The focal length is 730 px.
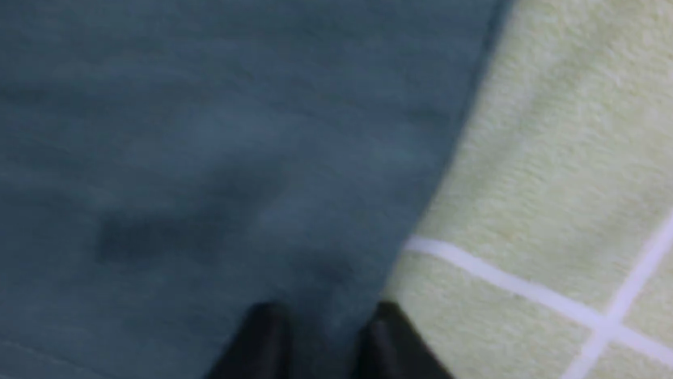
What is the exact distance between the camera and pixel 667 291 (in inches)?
4.65

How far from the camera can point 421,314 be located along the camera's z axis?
0.400ft

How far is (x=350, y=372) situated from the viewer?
120mm

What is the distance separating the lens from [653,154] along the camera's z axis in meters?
0.110

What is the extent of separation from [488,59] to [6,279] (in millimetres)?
84

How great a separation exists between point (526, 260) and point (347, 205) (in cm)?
3.0

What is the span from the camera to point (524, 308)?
0.120 meters

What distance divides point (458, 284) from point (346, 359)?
0.022 m

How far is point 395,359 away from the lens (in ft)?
0.312

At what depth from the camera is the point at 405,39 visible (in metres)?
0.105

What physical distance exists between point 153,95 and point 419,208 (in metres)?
0.043

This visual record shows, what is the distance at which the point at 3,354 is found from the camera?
0.125 meters

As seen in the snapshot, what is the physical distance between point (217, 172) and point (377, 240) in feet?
0.088

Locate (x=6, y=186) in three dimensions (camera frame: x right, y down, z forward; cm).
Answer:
(-5.2, 0.0, 11.2)

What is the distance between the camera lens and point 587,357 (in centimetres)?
12.3

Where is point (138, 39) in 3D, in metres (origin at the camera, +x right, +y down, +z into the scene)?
(-0.029, -0.022, 0.104)

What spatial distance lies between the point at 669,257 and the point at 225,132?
0.233 feet

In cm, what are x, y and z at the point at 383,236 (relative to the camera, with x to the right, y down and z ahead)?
(0.7, 0.7, 11.4)
